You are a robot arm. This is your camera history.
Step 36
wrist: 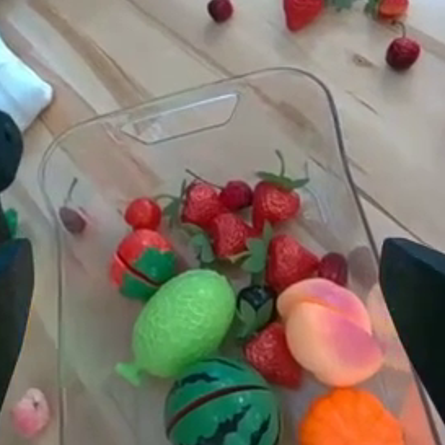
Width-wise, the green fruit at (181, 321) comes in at 5.0 centimeters.
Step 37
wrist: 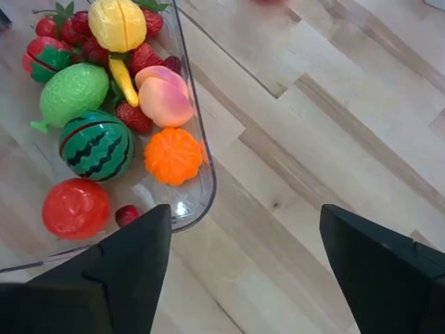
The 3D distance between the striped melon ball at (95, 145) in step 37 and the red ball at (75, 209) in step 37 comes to 5.6 centimeters.
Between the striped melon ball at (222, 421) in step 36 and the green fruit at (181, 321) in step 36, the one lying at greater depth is the green fruit.
